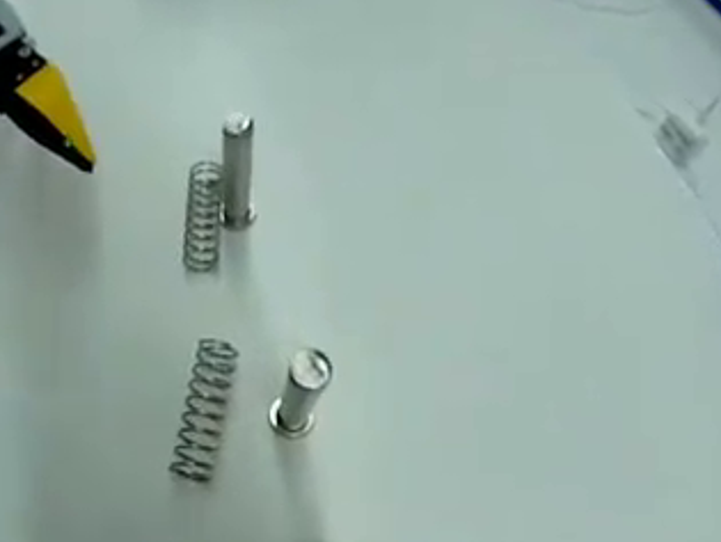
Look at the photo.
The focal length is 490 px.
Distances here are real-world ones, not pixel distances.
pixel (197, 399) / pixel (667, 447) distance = 24 cm
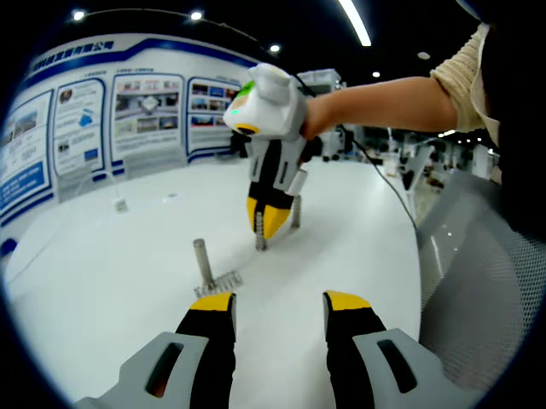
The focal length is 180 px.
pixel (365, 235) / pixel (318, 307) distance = 18 cm
